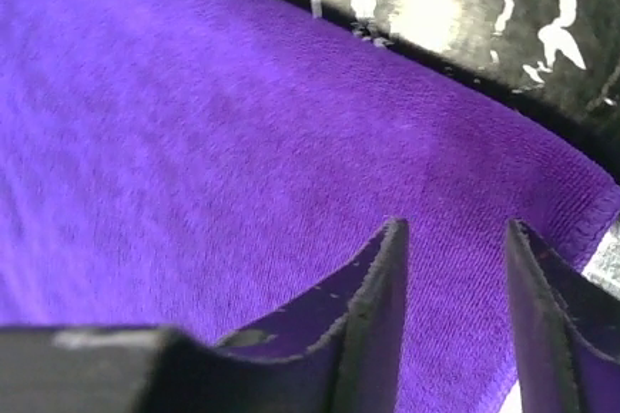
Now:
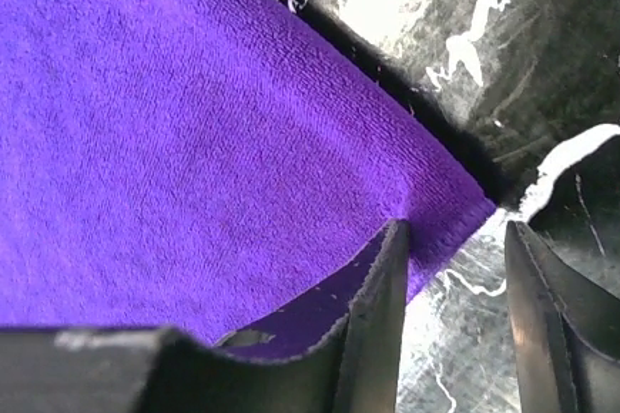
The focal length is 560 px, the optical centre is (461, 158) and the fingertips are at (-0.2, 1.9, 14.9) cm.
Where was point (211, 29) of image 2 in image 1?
[314, 82]
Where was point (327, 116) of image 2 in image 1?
[441, 135]
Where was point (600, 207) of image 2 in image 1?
out of view
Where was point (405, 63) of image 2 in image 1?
[502, 67]
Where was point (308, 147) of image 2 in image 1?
[422, 176]
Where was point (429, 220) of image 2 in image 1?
[563, 212]
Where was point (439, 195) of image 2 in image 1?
[570, 184]
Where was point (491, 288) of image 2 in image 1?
out of view
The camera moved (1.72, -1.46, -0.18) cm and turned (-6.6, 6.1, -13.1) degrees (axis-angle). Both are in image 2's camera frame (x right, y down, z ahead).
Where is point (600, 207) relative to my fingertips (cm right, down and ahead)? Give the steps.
Same point in image 1: out of view, so can't triangulate
Depth by eye ≈ 14.4 cm
Right of the camera = (x − centre x) × depth / focal length = (600 − 461) × 14.4 / 560 = 3.6 cm
Down from the camera = (y − centre y) × depth / focal length = (207 − 158) × 14.4 / 560 = 1.3 cm
From the fingertips = (right, down, depth) − fingertips = (3.6, 1.3, 14.4) − (-0.2, 1.9, 14.9) = (3.8, -0.6, -0.5) cm
Between the fingers? maybe
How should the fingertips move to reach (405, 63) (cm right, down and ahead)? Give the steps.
Same point in image 1: (502, 67)
Lens distortion: small
With the camera's turn undone = (502, 67) rotated by (6.6, -6.1, 13.1) degrees = (470, 5)
Shift in x = 470 − 405 = 65 px
Pixels from centre = 470 − 461 = 9 px
Depth = (focal length × move right − pixels from centre × move ahead) / shift = (560 × 1.72 − 9 × (-0.18)) / 65 = (963.2 − (-1.62)) / 65 = 964.82 / 65 = 14.8 cm
Right of the camera = (x − centre x) × depth / focal length = (405 − 461) × 14.8 / 560 = -1.5 cm
Down from the camera = (y − centre y) × depth / focal length = (63 − 158) × 14.8 / 560 = -2.5 cm
From the fingertips = (right, down, depth) − fingertips = (-1.5, -2.5, 14.8) − (-0.2, 1.9, 14.9) = (-1.3, -4.4, -0.1) cm
Between the fingers? no
